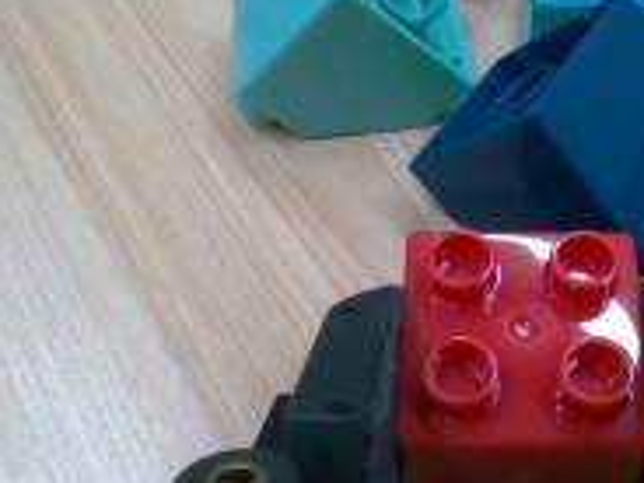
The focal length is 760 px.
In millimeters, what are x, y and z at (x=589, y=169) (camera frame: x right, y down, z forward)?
(37, -10, 101)

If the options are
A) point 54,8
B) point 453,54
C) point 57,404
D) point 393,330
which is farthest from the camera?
point 54,8

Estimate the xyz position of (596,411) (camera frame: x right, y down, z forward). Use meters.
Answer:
(0.028, 0.018, 0.075)

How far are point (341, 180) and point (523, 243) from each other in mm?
51

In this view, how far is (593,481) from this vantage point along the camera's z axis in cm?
9.2

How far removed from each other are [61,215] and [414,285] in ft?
0.24

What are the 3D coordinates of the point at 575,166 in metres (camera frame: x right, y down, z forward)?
(0.035, -0.010, 0.100)

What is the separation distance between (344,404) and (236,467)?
0.01 meters

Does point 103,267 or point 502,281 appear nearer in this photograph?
point 502,281

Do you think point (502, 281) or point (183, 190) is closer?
point (502, 281)

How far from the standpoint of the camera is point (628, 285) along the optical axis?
8.6 centimetres

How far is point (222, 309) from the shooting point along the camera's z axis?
0.408 feet

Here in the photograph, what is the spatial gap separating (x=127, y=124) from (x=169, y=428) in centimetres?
6.4

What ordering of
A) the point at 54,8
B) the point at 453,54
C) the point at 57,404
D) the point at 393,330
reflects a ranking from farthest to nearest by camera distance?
the point at 54,8 → the point at 453,54 → the point at 57,404 → the point at 393,330

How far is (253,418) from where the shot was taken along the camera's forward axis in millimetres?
112

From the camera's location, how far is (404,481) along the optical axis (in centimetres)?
9.0

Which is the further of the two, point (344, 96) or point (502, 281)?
point (344, 96)

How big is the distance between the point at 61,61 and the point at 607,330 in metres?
0.12

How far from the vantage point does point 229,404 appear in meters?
0.11

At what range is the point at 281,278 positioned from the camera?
12.6 cm

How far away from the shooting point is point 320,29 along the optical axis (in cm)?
12.4

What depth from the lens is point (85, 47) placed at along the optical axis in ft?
0.55

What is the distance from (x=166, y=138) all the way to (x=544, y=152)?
75 millimetres
